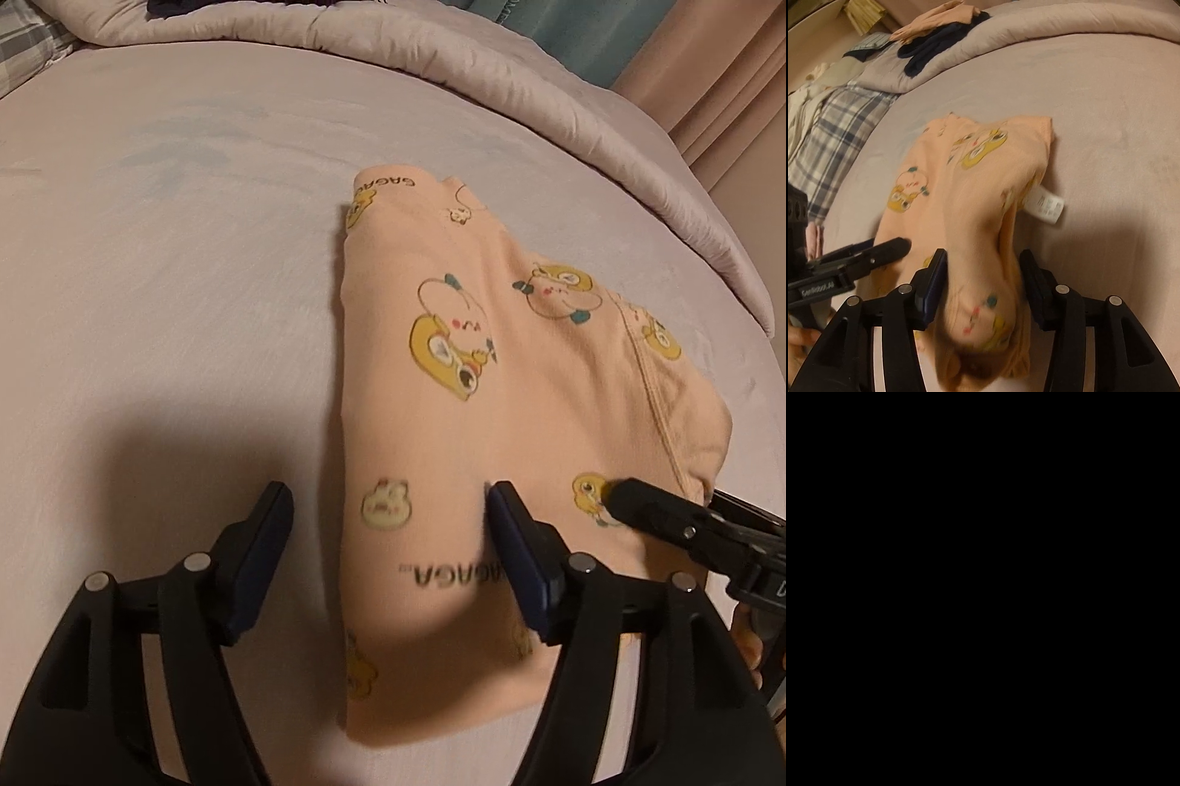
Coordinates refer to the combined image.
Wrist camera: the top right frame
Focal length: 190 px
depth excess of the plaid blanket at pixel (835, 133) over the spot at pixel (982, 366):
41.5 cm
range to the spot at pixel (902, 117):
44.8 cm
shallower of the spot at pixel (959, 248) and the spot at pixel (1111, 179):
the spot at pixel (959, 248)
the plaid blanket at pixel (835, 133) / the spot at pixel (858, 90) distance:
25.0 cm
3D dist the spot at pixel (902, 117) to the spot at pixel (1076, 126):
45.6 cm
